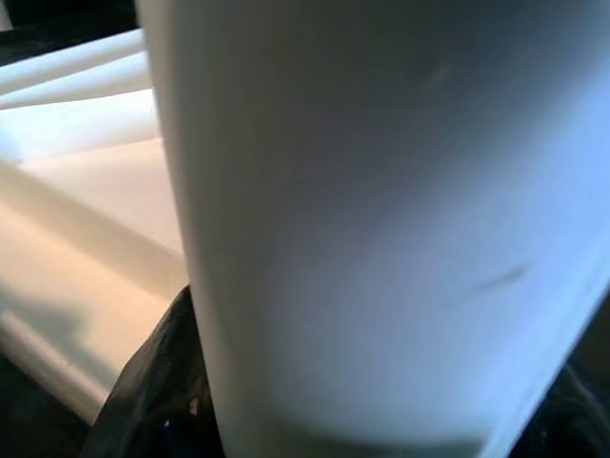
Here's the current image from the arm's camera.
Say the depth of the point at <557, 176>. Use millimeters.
54 millimeters.

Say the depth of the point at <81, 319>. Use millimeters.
169 millimeters.

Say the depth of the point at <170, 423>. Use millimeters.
58 millimeters.

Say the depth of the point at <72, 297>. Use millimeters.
177 millimeters.

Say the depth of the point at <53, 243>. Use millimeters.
200 millimeters.

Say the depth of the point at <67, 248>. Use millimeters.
198 millimeters.

